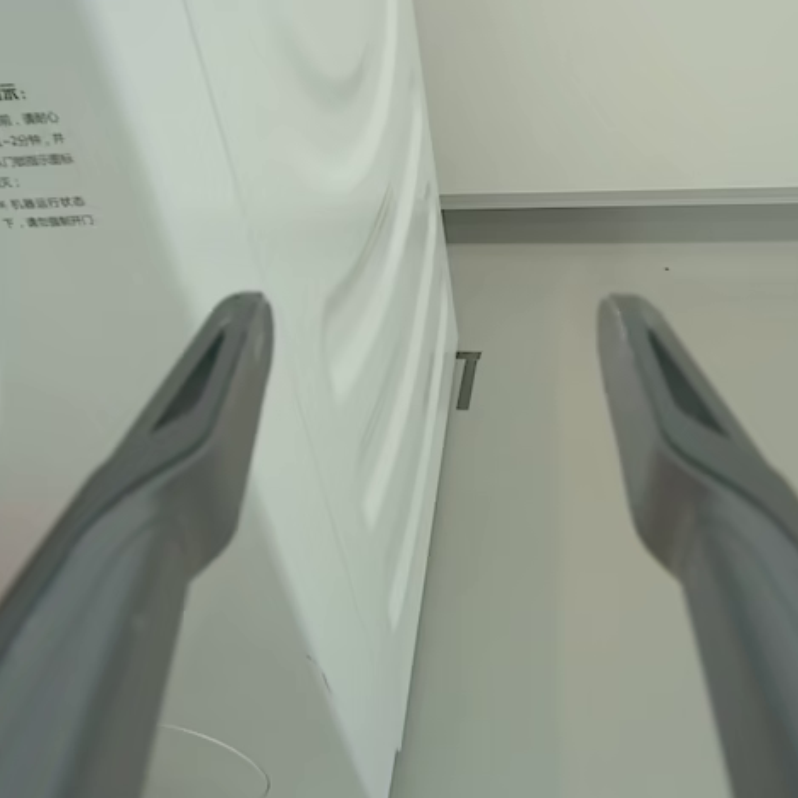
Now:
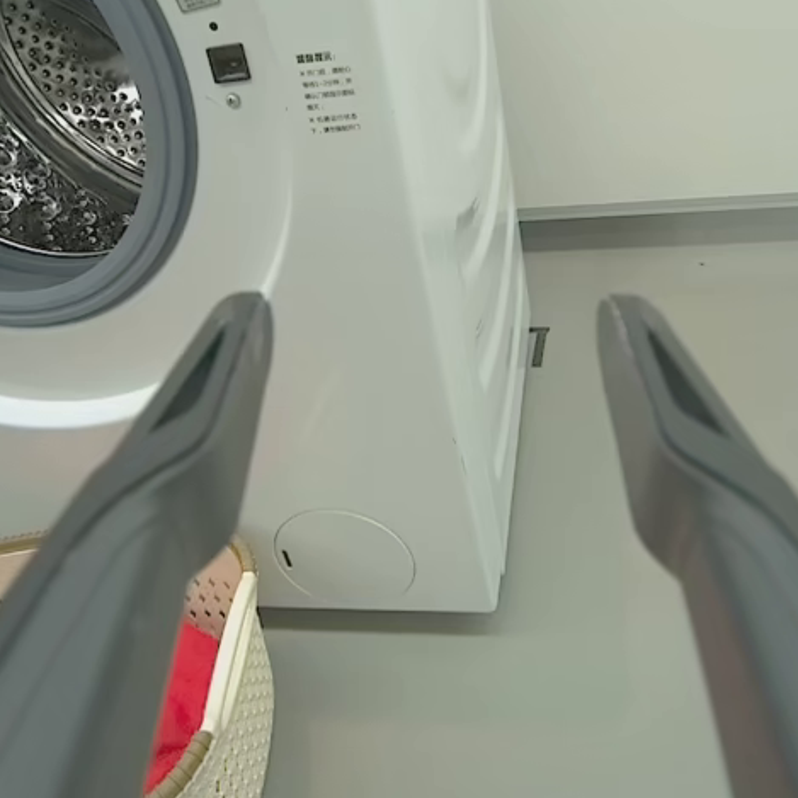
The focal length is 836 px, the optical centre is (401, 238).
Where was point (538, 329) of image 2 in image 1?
[467, 354]
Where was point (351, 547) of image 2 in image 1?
[176, 752]
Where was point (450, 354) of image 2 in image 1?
[296, 539]
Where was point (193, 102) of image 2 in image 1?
out of view
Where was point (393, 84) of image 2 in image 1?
[148, 143]
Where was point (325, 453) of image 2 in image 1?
hidden
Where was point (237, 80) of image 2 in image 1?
out of view
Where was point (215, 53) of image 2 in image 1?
out of view
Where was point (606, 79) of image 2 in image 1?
[557, 44]
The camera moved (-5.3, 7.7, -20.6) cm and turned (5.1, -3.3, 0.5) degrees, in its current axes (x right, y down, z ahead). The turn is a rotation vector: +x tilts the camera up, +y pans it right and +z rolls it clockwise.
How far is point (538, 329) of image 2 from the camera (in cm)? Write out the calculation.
In image 1: (467, 354)
Lens distortion: small
Without the rotation = (467, 354) rotated by (-5.1, 3.3, -0.5) degrees = (519, 431)
Disparity in y = 431 - 329 = 102 px
Pixels from centre = 431 - 238 = 193 px
Depth = (focal length × move down - pixels from centre × move ahead) / disparity = (836 × 7.7 - 193 × (-20.6)) / 102 = (6437.2 - (-3975.8)) / 102 = 10413 / 102 = 102.1 cm
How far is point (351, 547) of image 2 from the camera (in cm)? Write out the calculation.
In image 1: (176, 752)
Lens distortion: too large to triangulate
Estimated depth ≈ 61.2 cm
